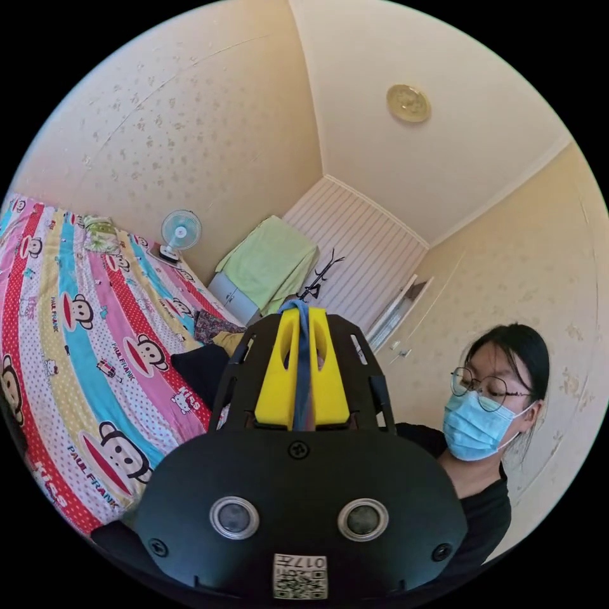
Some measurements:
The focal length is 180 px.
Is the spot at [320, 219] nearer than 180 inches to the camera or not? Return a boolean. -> True
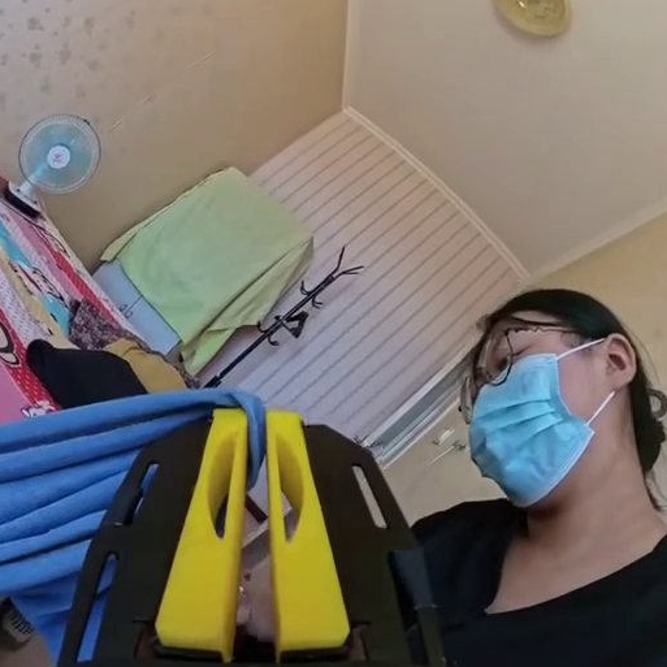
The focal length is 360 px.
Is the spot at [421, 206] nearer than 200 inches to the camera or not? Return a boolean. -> True
